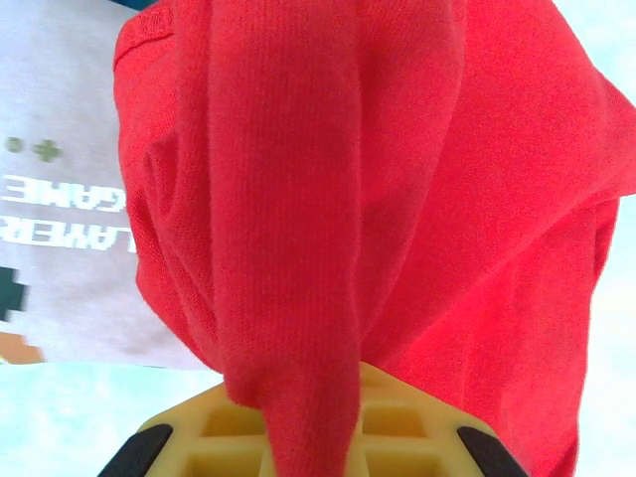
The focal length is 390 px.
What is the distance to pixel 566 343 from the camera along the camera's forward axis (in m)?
0.175

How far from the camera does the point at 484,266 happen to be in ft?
0.370

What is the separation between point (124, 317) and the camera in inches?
8.35

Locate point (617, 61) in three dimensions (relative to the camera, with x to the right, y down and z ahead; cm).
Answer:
(16.4, -9.6, 20.7)

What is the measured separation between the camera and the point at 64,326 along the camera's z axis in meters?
0.207

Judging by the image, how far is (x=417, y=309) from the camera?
105 millimetres

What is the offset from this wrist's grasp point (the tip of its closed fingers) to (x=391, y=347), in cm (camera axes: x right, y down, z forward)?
(2.0, -0.6, 1.0)

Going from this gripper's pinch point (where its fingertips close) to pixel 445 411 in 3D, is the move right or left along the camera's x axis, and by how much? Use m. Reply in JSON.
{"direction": "right", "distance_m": 0.023}

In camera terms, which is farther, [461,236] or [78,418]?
[78,418]

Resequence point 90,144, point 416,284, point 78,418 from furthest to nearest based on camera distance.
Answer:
point 78,418 > point 90,144 > point 416,284

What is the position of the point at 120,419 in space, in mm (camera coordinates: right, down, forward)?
(-147, 137, 299)

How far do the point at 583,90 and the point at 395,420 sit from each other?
0.370 ft

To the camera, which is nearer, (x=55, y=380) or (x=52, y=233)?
(x=52, y=233)

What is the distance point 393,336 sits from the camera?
4.06 inches

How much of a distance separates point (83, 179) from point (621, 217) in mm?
281

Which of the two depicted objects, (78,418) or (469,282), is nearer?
(469,282)

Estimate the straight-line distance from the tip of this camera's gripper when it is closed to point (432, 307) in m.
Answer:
0.039

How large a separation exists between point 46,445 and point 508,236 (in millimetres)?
387

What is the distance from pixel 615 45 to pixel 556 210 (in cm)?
15.5

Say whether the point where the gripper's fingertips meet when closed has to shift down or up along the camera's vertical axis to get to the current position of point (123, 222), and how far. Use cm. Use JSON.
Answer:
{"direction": "up", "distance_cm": 4.5}

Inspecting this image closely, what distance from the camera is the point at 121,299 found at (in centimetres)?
21.0

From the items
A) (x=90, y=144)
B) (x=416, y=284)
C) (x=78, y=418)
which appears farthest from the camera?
(x=78, y=418)

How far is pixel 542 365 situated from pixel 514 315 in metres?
0.031

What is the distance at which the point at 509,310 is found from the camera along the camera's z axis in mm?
161

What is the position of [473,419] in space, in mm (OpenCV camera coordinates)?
(28, 31, 67)

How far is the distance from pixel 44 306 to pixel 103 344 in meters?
0.036

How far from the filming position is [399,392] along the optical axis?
3.01 inches
